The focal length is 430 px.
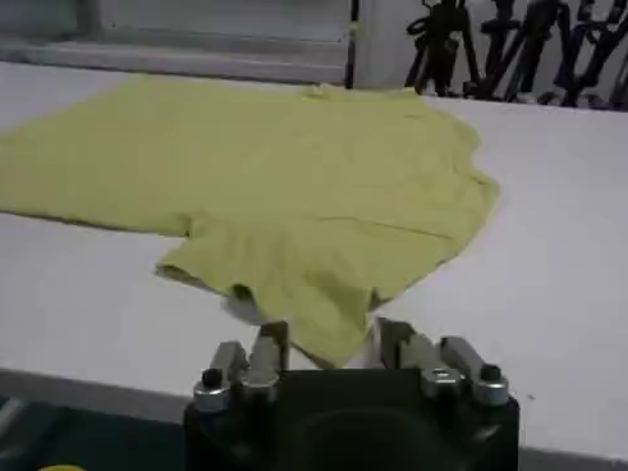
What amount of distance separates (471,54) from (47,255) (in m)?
1.26

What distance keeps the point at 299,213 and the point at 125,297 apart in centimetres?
14.6

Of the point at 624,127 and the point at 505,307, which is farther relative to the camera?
the point at 624,127

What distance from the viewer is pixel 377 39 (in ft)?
4.91

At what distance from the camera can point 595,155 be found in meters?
0.49

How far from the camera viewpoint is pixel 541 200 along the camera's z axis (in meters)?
0.39

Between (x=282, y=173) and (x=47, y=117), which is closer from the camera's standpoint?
(x=282, y=173)

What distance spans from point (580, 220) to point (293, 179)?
257mm

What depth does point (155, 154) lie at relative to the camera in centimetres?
43.6

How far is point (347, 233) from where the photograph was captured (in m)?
0.32

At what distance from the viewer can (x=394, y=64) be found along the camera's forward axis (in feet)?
5.01

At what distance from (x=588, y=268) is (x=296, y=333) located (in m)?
0.22

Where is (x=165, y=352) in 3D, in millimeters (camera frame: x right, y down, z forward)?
(-78, 62, 224)

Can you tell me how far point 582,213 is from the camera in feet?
1.22

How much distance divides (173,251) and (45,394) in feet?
0.37

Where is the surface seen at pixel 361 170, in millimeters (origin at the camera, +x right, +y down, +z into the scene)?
(47, -64, 420)

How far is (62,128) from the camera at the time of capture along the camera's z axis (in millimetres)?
489

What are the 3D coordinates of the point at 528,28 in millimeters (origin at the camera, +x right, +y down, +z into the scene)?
(588, -564, 1140)

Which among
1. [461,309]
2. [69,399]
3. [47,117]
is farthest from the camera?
[47,117]

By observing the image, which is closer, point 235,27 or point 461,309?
point 461,309

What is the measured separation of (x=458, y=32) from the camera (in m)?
1.08

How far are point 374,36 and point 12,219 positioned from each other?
1.42m

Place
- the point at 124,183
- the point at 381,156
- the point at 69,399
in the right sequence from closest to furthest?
the point at 69,399 → the point at 124,183 → the point at 381,156
